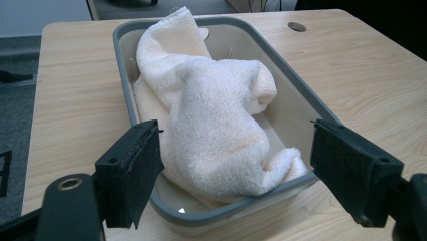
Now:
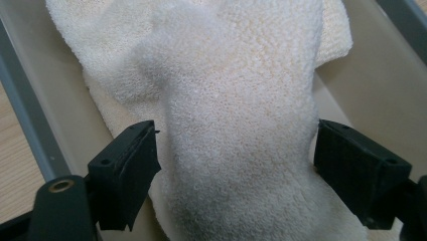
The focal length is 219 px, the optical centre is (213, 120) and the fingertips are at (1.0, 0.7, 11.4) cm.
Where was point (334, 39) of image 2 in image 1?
[266, 84]
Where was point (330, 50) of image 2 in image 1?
[264, 89]
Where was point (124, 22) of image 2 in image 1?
[171, 62]
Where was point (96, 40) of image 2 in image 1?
[155, 66]
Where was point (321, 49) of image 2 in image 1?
[259, 87]
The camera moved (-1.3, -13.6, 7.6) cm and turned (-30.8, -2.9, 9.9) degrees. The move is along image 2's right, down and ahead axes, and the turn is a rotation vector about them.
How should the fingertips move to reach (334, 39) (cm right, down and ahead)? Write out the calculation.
Same point in image 1: (266, 84)
Lens distortion: small
With the camera's turn undone = (266, 84) rotated by (30.8, 2.9, -9.9) degrees = (275, -80)
Shift in y = -80 - 39 = -119 px
Pixels from centre = -80 - 120 = -200 px
Depth = (focal length * move down - pixels from centre * move ahead) / shift = (219 * (-13.6) - (-200) * 7.6) / (-119) = (-2978.4 - (-1520)) / (-119) = -1458.4 / (-119) = 12.3 cm
Right of the camera = (x - centre x) * depth / focal length = (334 - 213) * 12.3 / 219 = 6.8 cm
Down from the camera = (y - centre y) * depth / focal length = (39 - 120) * 12.3 / 219 = -4.5 cm
From the fingertips = (right, down, depth) - fingertips = (6.8, -4.5, 12.3) - (1.0, 0.7, 11.4) = (5.8, -5.2, 0.9) cm
Between the fingers? no
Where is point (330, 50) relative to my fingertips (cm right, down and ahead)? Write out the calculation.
Same point in image 1: (264, 89)
Lens distortion: small
With the camera's turn undone = (264, 89) rotated by (30.8, 2.9, -9.9) degrees = (272, -71)
Shift in y = -71 - 50 = -121 px
Pixels from centre = -71 - 120 = -191 px
Depth = (focal length * move down - pixels from centre * move ahead) / shift = (219 * (-13.6) - (-191) * 7.6) / (-121) = (-2978.4 - (-1451.6)) / (-121) = -1526.8 / (-121) = 12.6 cm
Right of the camera = (x - centre x) * depth / focal length = (330 - 213) * 12.6 / 219 = 6.7 cm
Down from the camera = (y - centre y) * depth / focal length = (50 - 120) * 12.6 / 219 = -4.0 cm
From the fingertips = (right, down, depth) - fingertips = (6.7, -4.0, 12.6) - (1.0, 0.7, 11.4) = (5.7, -4.7, 1.2) cm
Between the fingers? no
